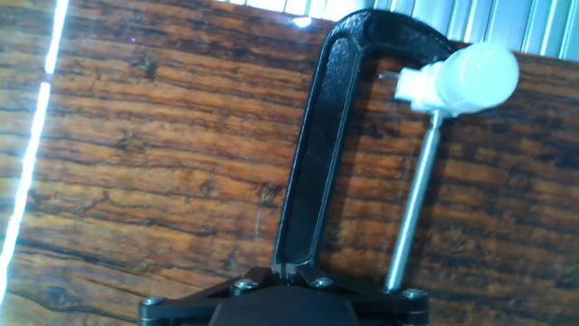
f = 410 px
The spot at pixel [100, 178] lies at roughly 0.41 meters from the camera.
From the lens, the spot at pixel [187, 81] is about 0.41 meters away.
The spot at pixel [147, 244] appears at a camera distance of 0.41 meters.
As far as I can tell, the spot at pixel [153, 89] is 0.41 meters from the camera.
Measured from the camera, the spot at pixel [67, 286] is 0.41 meters away.
The distance of the spot at pixel [187, 81] from the spot at pixel [67, 286] is about 0.24 meters.
As the crow flies, the spot at pixel [147, 244] to the spot at pixel [100, 178] is 0.08 meters.
